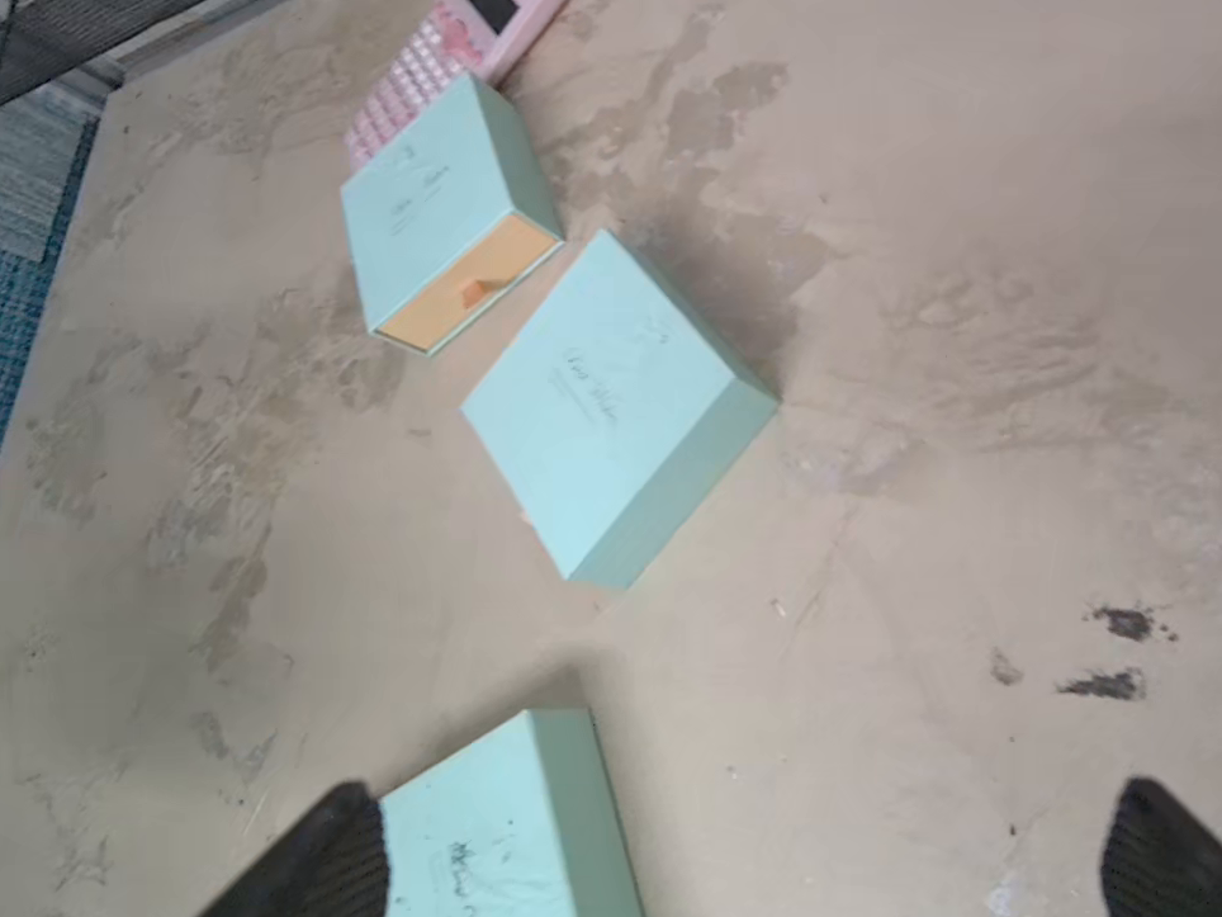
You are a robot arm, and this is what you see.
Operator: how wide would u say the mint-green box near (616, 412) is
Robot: 10 cm
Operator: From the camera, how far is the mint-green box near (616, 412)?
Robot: 32 cm
